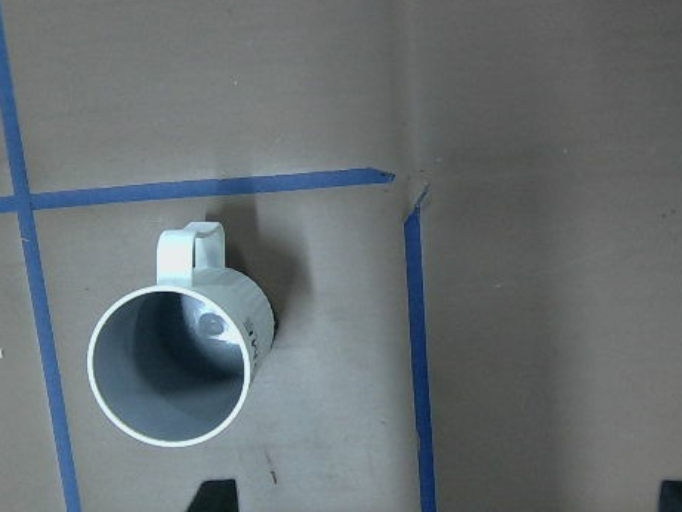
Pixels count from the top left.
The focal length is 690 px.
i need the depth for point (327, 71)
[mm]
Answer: approximately 412 mm
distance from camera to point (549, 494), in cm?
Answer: approximately 45.0 cm
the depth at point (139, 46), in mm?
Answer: approximately 417 mm
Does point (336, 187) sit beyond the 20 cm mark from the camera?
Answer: yep
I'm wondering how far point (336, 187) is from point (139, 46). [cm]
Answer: approximately 14.1 cm
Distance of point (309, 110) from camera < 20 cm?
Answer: nope
